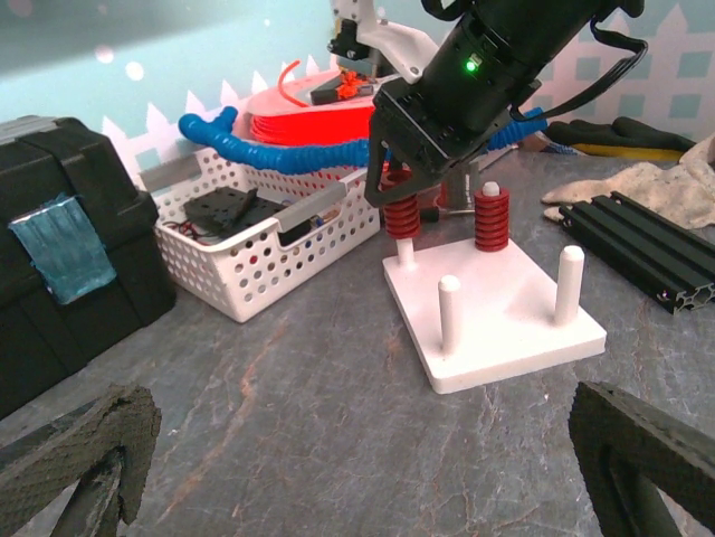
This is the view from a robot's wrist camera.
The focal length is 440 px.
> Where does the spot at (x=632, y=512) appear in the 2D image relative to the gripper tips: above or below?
The spot at (x=632, y=512) appears below the gripper tips in the 2D image.
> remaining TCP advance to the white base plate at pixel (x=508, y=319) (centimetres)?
20.2 cm from the fingertips.
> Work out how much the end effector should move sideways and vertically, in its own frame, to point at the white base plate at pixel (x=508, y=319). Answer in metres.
Move the gripper 0.103 m to the right and 0.096 m down.
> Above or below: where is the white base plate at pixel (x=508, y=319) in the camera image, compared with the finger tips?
The white base plate at pixel (x=508, y=319) appears above the finger tips in the camera image.
